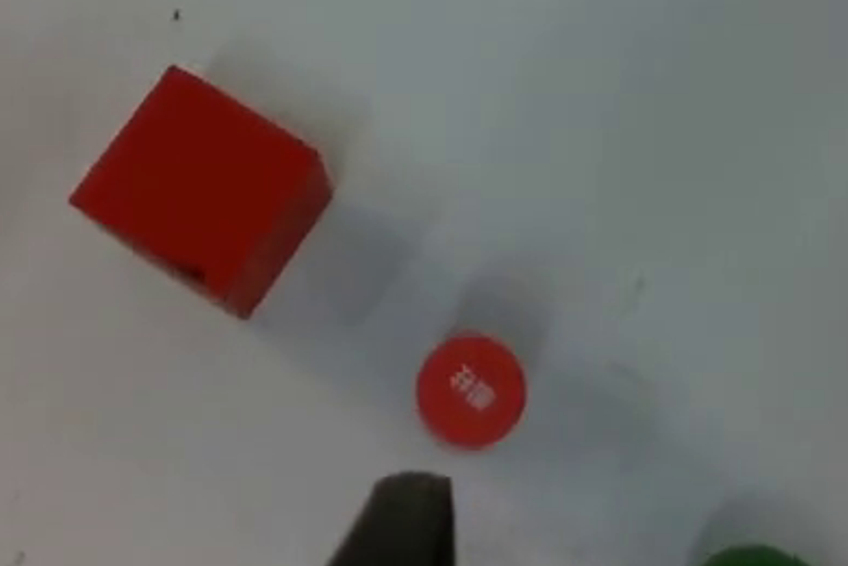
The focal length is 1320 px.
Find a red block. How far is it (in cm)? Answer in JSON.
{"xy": [203, 183], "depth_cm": 36.4}
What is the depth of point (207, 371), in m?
0.400
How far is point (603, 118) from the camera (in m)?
0.432
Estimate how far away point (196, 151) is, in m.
0.366
